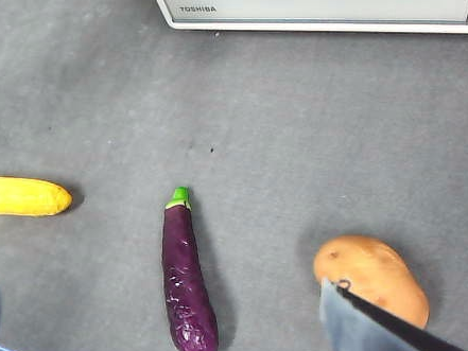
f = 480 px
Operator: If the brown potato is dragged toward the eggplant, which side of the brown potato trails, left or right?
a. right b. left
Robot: a
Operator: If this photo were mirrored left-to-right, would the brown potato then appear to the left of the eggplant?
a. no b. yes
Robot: b
